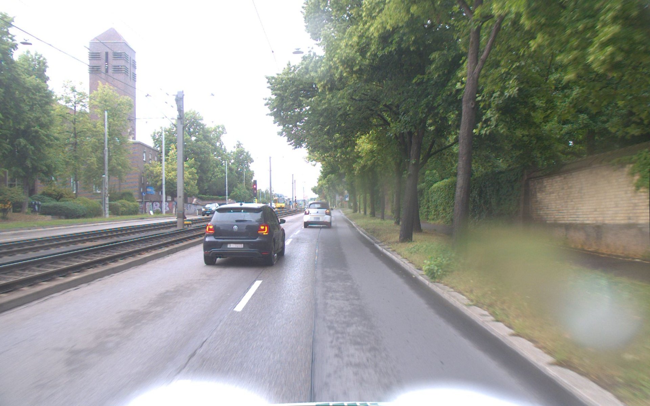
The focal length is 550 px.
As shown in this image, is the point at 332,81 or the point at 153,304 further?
the point at 332,81

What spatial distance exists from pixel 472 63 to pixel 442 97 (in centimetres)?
516

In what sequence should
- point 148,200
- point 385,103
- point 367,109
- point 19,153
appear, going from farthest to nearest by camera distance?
1. point 148,200
2. point 19,153
3. point 367,109
4. point 385,103

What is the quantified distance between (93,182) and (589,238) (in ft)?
206

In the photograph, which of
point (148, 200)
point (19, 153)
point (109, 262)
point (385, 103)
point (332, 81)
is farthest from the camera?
point (148, 200)

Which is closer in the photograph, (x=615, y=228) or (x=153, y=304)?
(x=153, y=304)

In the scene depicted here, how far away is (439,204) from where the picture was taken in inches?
1380

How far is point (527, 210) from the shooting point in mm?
20474

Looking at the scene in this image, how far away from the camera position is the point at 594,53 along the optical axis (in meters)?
8.25

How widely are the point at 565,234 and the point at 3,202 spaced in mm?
38416

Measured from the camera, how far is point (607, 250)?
573 inches

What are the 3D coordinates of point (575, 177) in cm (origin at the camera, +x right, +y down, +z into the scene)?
(764, -67, 1707)

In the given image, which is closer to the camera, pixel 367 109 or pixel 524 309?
pixel 524 309

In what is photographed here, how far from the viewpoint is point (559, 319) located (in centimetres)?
626

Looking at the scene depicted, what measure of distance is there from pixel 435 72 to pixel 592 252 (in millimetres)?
6586

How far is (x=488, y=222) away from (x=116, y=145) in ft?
173

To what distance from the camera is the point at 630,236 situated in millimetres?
13925

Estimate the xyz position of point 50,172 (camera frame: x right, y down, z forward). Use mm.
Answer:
(-23289, -2137, 45536)

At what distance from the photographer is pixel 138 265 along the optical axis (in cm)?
1269

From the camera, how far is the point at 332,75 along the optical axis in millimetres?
18278

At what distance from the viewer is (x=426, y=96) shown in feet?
57.0

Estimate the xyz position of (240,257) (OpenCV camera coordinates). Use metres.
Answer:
(-1.97, 1.22, 11.96)

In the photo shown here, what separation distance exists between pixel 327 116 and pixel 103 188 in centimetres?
4980
